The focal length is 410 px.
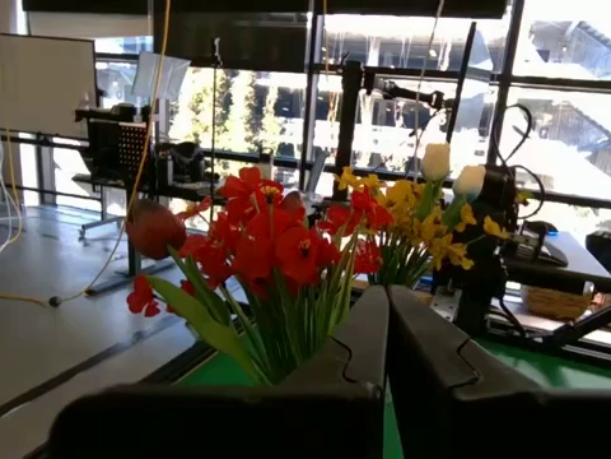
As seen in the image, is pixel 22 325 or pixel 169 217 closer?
pixel 169 217

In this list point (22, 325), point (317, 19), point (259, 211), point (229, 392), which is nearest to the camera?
point (229, 392)

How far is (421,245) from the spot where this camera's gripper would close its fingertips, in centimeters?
36.8

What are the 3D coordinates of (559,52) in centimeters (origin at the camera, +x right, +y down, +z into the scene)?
(194.5, -135.6, 297.2)

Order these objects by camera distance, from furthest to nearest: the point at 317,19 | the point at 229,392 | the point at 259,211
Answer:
the point at 317,19
the point at 259,211
the point at 229,392

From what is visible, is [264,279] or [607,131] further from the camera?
[607,131]

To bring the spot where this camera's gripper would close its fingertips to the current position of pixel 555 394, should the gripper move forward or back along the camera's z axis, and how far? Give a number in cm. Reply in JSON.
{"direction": "back", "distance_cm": 7.3}

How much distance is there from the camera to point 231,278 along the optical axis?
329 millimetres

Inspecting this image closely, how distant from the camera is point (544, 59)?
118.96 inches

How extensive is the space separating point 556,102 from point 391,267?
3340 mm

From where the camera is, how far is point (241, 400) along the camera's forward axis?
35 millimetres

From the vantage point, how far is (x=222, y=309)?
0.303m

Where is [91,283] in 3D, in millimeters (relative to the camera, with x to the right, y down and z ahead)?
(-1577, 403, 3215)

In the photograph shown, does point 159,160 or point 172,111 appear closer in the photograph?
point 159,160

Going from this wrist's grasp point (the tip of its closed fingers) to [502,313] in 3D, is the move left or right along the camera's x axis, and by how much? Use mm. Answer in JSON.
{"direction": "right", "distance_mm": 366}

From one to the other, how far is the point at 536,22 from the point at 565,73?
45.1cm

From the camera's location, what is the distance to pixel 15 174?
458.2 centimetres

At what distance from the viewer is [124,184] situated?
2653mm

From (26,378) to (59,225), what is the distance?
2635 mm

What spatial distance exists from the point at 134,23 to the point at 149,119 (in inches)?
81.06

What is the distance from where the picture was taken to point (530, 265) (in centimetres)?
101.9

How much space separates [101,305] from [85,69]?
2135 millimetres

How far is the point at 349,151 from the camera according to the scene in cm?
122.3

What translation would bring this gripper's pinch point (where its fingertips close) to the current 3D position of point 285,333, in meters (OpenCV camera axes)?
(-0.035, 0.052, 0.183)

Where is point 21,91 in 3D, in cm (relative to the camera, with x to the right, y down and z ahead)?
(-254.0, -124.0, 397.9)

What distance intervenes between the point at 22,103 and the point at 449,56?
12.491ft

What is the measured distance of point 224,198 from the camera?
0.296m
